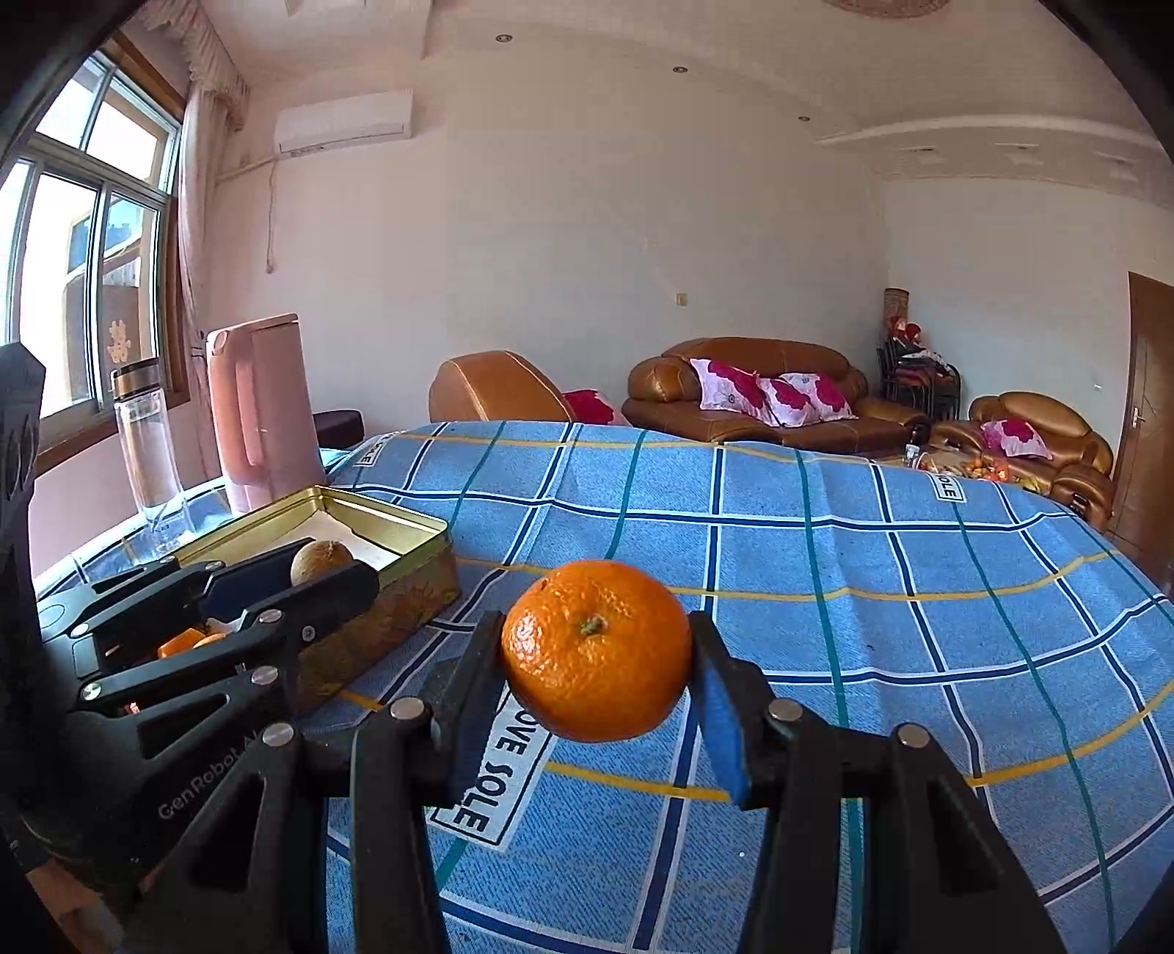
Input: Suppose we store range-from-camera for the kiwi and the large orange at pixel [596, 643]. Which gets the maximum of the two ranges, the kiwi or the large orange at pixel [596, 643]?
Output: the kiwi
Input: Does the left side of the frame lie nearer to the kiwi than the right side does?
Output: yes
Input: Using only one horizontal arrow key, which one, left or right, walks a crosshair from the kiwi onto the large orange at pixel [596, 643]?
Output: right
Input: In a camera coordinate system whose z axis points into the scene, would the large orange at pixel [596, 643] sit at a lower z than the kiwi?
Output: yes
